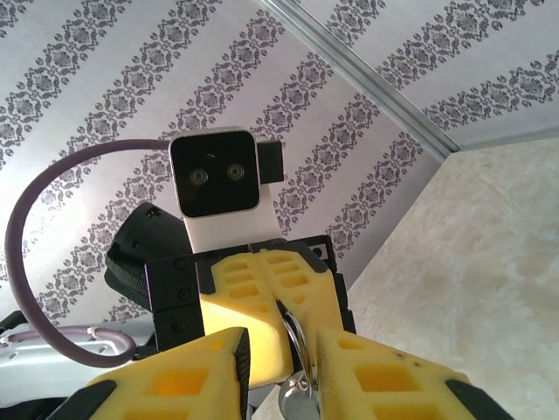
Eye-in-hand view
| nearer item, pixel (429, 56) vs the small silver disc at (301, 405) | the small silver disc at (301, 405) |
